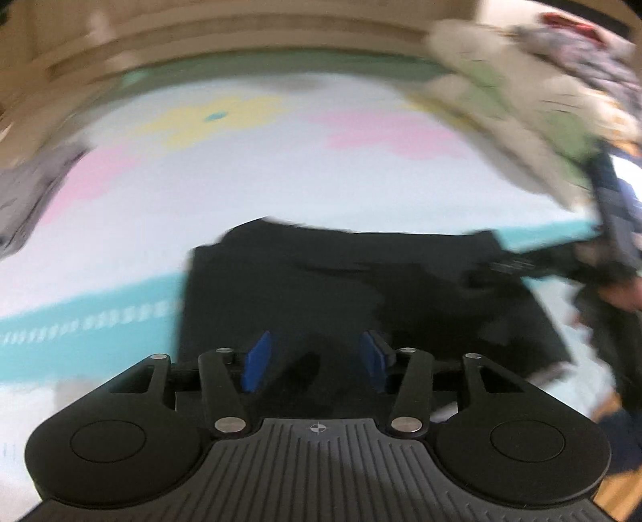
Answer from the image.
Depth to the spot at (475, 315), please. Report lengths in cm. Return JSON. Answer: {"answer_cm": 26.7}
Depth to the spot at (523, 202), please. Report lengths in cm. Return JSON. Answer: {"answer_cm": 43.6}
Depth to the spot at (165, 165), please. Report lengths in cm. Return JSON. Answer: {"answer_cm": 43.1}
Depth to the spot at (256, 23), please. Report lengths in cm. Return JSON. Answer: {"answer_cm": 85.7}
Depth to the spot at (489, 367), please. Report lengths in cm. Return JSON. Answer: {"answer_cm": 8.4}
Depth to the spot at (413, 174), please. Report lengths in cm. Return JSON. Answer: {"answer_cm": 44.4}
